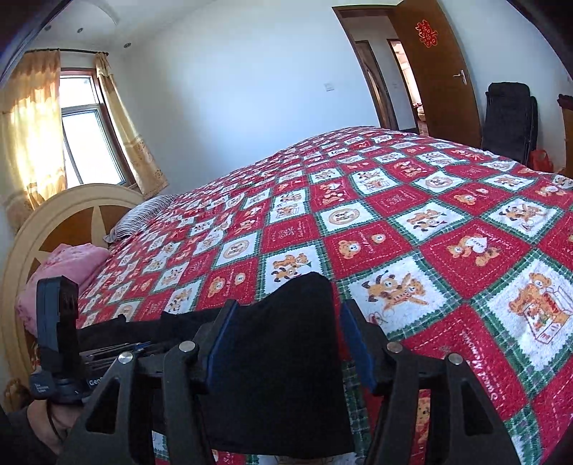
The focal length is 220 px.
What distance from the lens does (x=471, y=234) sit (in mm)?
177

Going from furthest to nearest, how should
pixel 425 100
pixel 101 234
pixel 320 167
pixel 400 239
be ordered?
pixel 425 100 → pixel 101 234 → pixel 320 167 → pixel 400 239

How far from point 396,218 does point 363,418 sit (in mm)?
254

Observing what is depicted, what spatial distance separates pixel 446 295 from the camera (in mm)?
142

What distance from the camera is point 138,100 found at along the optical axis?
175.7cm

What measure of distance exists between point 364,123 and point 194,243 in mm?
2321

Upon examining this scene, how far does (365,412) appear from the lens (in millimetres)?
105

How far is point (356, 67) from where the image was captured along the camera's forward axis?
1.719 m

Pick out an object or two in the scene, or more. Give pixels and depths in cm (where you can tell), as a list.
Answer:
- pink pillow (68,265)
- red patchwork quilt (430,222): 23.8 cm

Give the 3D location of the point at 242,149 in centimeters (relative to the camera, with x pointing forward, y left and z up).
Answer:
(222.9, 50.4, 106.1)

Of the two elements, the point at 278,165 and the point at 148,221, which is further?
the point at 148,221

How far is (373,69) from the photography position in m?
2.764

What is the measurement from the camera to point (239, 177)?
3.583 feet

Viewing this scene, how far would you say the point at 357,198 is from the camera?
391 mm

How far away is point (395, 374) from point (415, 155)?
586 millimetres

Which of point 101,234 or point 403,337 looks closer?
point 403,337

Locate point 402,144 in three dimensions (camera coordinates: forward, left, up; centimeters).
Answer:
(59.5, -37.2, 33.3)

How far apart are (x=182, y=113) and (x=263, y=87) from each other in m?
0.955
